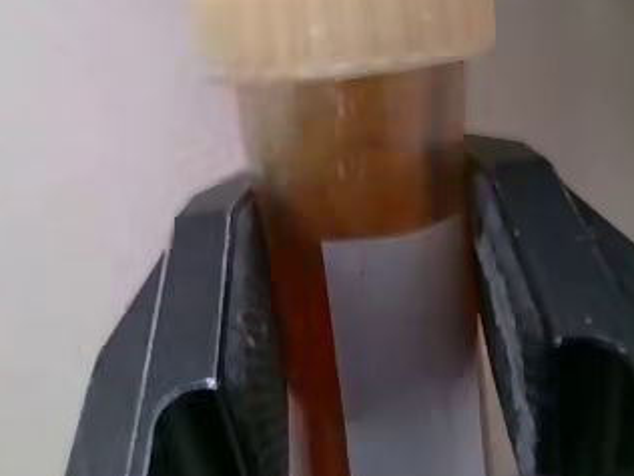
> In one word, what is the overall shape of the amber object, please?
Cylindrical
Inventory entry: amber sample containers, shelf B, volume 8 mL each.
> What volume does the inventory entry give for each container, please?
8 mL
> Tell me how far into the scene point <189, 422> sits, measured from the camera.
2.6 in
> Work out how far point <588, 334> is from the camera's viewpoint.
2.5 in
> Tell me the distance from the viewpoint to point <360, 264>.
3.3 in
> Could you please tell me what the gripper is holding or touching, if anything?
The gripper is holding an amber container with a pale ridged cap.
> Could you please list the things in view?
Capped amber container, pale label, dark gripper jaws
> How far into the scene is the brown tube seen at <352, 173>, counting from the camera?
3.1 in
